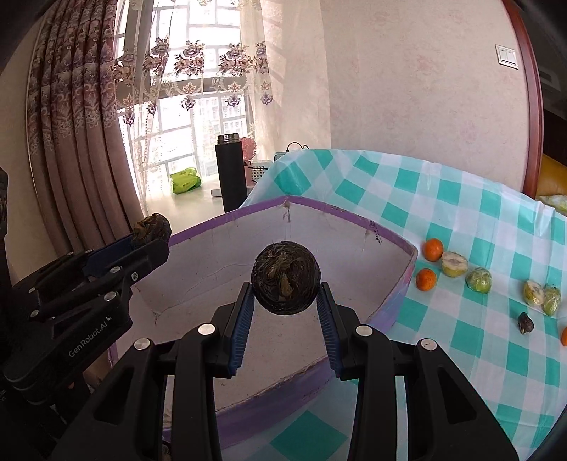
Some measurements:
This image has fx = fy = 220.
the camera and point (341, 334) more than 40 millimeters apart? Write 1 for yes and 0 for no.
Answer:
1
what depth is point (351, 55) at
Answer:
It's roughly 699 millimeters from the lens.
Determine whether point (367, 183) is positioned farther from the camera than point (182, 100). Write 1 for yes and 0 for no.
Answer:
0
